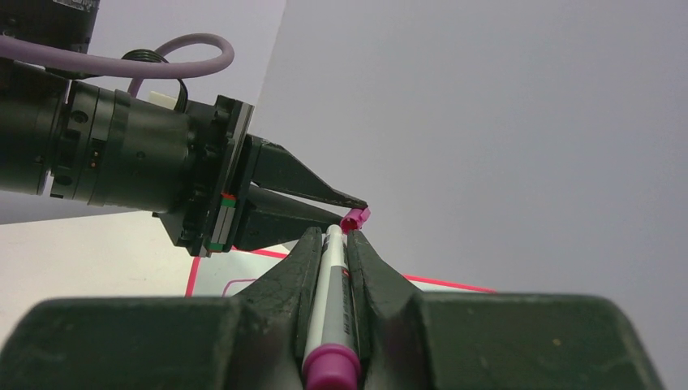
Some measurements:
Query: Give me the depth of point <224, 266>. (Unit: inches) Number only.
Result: 14.1
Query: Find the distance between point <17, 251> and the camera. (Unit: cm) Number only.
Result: 48.5
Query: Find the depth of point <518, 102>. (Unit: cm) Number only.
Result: 54.7
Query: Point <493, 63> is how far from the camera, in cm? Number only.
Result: 56.2
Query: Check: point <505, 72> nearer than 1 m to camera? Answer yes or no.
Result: yes
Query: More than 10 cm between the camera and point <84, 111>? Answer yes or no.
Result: yes
